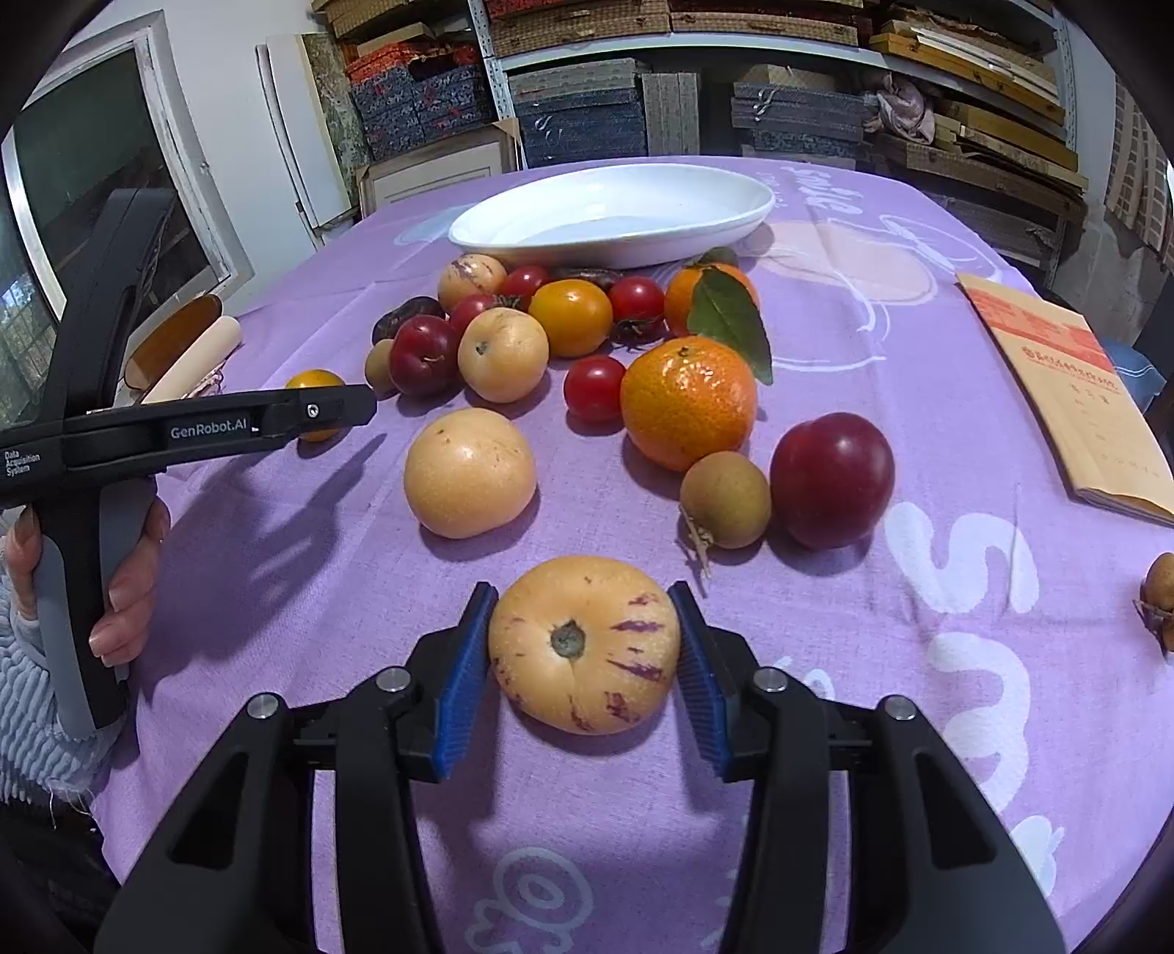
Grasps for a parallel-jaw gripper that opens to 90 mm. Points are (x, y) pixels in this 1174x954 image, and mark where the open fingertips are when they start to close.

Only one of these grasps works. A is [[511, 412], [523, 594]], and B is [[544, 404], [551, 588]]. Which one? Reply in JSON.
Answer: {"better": "A", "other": "slips"}

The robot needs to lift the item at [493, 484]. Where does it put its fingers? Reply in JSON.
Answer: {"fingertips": [[377, 549], [586, 448]]}

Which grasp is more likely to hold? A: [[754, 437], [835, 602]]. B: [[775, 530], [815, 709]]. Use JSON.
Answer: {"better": "A", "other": "finger_hits_object"}

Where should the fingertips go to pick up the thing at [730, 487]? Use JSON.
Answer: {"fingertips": [[759, 447], [811, 587]]}

